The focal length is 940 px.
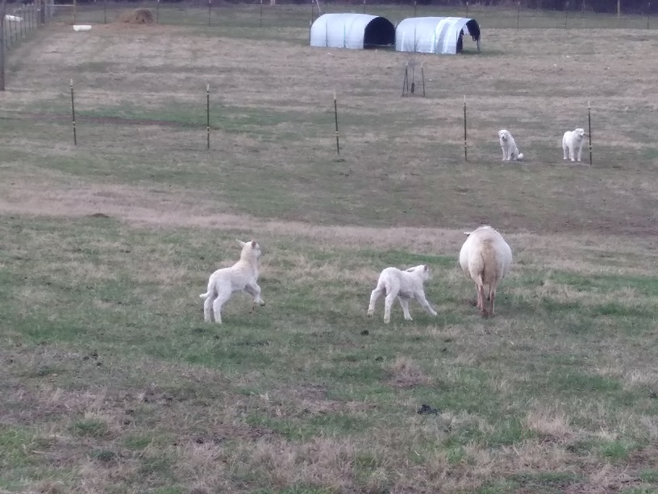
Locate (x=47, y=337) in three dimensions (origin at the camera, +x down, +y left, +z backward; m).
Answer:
(0.86, 2.70, -9.02)

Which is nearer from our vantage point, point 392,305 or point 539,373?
point 539,373

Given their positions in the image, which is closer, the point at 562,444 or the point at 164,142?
the point at 562,444

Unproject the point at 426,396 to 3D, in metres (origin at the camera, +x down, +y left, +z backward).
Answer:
(1.26, -0.82, -7.90)

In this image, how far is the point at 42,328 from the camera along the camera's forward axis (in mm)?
9281

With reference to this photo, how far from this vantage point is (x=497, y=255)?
11.9 m

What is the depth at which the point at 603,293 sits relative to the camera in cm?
1309

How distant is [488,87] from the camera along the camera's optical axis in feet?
149

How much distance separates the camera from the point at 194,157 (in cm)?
2866

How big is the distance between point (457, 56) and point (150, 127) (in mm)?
25701

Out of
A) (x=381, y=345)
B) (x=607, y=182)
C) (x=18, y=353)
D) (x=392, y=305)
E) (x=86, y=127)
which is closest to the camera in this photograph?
(x=18, y=353)

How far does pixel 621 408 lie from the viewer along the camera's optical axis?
7910 mm

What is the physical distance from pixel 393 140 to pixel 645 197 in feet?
32.2

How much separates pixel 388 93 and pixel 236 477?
39.5m

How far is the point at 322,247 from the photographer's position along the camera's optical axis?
54.2 ft

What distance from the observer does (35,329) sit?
925 centimetres

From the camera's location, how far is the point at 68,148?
1134 inches

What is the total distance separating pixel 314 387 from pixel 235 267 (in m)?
3.14

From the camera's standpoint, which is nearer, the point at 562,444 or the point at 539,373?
the point at 562,444

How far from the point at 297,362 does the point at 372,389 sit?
1012 millimetres

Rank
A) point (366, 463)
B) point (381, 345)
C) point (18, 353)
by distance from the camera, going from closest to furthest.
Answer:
1. point (366, 463)
2. point (18, 353)
3. point (381, 345)

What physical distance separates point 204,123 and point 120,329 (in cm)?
2638

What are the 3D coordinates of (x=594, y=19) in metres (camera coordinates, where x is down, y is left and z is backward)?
(-17.18, -20.11, -71.06)
